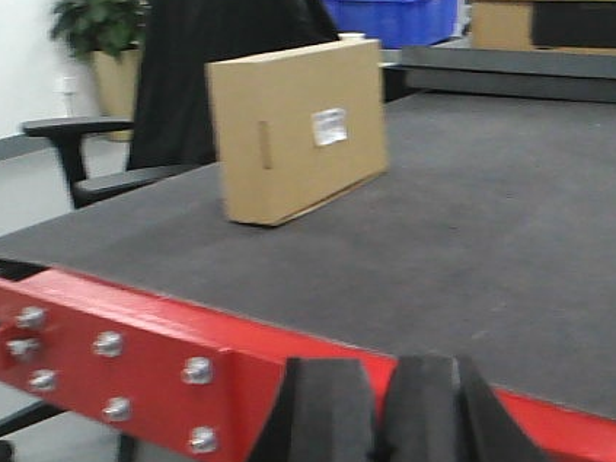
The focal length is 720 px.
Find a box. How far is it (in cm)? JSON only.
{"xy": [299, 112], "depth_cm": 66.6}
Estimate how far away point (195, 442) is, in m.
0.473
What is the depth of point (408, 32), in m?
2.124
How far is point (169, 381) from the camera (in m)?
0.478
